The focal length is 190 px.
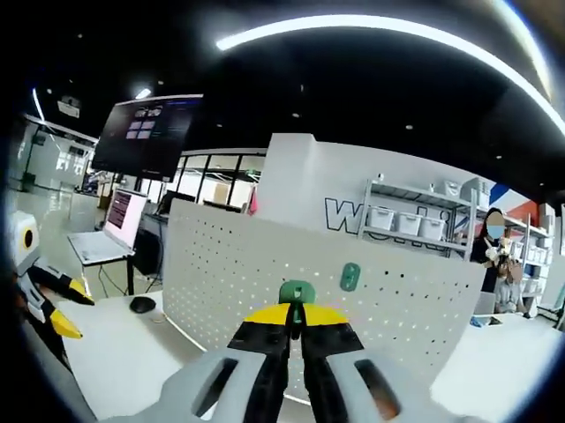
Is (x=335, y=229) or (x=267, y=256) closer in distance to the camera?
(x=267, y=256)

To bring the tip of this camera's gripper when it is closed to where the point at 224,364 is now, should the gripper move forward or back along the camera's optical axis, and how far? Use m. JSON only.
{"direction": "back", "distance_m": 0.082}

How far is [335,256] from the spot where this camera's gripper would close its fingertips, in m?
0.152

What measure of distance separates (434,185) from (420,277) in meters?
2.889

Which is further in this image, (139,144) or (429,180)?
(429,180)

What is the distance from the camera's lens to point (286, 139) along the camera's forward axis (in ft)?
9.642

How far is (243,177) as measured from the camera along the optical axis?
12.945ft

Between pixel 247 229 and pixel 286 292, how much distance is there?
0.736ft

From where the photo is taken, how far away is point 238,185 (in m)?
3.964

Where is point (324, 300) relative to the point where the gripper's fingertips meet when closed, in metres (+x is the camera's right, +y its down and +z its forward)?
(0.038, 0.075, 0.139)

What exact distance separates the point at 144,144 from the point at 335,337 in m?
0.794

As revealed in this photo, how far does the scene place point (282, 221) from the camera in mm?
2757

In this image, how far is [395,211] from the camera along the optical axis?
6.544 feet

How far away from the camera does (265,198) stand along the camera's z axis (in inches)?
113.60

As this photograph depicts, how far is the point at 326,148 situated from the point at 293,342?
9.858ft

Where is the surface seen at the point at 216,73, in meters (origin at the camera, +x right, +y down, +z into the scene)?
(-1.079, -2.027, 1.912)

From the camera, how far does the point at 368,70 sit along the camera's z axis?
1.455 m

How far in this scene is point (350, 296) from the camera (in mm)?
254

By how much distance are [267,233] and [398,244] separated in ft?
8.386

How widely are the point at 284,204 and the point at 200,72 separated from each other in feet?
8.029

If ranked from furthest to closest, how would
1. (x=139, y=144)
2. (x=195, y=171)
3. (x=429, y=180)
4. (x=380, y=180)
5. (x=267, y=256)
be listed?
(x=195, y=171) → (x=429, y=180) → (x=380, y=180) → (x=139, y=144) → (x=267, y=256)

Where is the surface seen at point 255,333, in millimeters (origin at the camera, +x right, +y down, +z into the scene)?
(-16, 51, 68)

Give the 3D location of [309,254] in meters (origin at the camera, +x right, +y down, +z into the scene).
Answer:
(0.026, 0.059, 0.285)

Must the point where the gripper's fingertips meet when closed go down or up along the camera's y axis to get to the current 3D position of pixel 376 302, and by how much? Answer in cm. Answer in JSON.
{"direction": "down", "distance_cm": 7.4}

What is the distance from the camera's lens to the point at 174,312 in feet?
1.308

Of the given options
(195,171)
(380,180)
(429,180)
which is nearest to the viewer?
(380,180)

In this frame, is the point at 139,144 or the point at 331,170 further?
the point at 331,170
